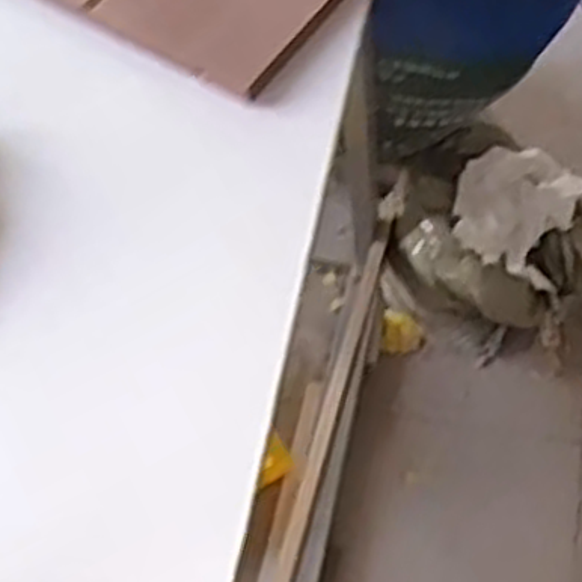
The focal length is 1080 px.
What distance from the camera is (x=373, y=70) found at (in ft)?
4.303

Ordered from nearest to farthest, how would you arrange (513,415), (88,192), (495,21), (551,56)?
(88,192), (495,21), (513,415), (551,56)

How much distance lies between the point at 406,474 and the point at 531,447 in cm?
17.8

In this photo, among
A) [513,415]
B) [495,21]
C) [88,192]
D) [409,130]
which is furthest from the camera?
[513,415]

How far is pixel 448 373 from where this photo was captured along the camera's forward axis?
159.7 cm

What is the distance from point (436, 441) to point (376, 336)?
0.585 ft

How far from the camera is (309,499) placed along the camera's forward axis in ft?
4.793

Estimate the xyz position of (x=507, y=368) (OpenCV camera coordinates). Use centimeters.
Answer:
(31.6, 11.2, 158.9)

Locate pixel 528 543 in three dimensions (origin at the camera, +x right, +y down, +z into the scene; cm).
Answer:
(31.2, 33.0, 145.0)

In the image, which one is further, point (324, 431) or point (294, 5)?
point (324, 431)

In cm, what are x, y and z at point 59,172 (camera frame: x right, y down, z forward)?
(-18.0, -9.3, 84.9)

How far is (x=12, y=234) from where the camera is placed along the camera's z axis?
0.816m

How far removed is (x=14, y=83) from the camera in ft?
2.935

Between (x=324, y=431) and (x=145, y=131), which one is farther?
(x=324, y=431)

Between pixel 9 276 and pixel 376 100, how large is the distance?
66.8 cm

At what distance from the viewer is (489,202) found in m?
1.478

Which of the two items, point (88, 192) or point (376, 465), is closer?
point (88, 192)

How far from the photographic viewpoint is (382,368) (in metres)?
1.610

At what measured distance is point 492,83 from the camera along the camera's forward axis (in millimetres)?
1312

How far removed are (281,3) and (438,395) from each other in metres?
0.833

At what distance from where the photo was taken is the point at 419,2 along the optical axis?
4.016 feet

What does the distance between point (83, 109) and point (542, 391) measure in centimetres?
91.2

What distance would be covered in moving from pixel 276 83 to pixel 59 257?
218mm
